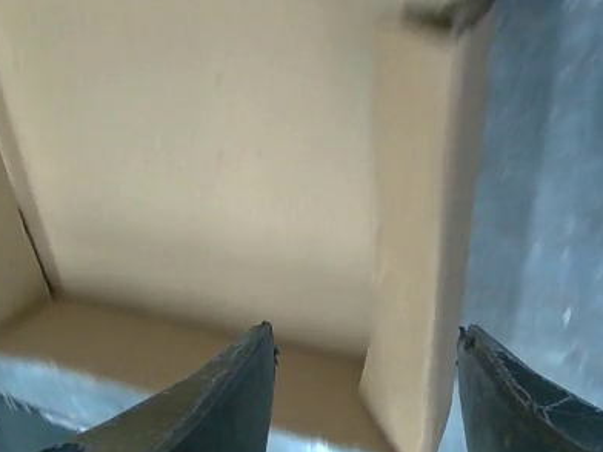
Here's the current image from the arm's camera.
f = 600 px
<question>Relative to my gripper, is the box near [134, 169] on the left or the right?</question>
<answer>left</answer>
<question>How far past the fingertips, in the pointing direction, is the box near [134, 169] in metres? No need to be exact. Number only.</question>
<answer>0.15</answer>
